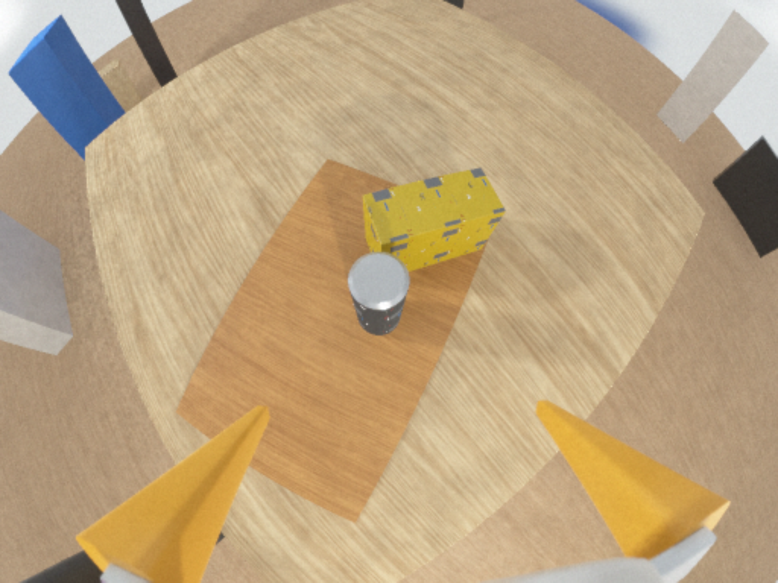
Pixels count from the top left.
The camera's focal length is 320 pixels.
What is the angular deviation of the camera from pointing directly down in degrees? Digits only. 18
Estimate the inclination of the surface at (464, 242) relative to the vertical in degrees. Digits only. 0
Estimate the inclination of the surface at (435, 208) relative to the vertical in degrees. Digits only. 90
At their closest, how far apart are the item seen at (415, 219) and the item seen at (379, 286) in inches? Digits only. 0.8
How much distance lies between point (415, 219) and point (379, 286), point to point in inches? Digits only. 3.8
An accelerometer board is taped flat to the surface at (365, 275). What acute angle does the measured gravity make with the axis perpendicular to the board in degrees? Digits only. 0
